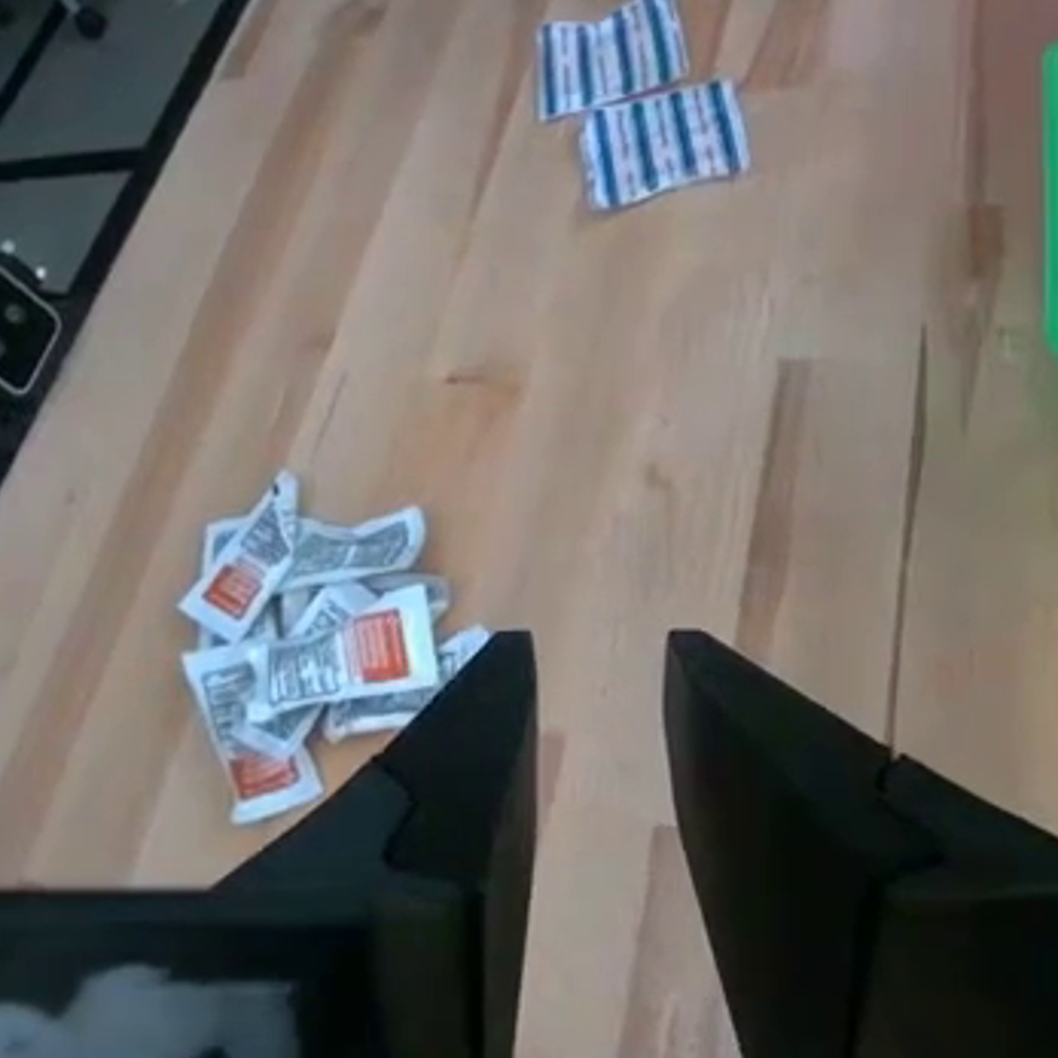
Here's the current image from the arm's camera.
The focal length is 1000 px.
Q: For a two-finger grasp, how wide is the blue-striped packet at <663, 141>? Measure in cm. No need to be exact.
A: It measures about 6cm.
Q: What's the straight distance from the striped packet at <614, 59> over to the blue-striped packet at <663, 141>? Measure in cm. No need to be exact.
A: approx 6cm
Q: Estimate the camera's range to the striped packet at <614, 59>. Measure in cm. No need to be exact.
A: It's 42cm away.
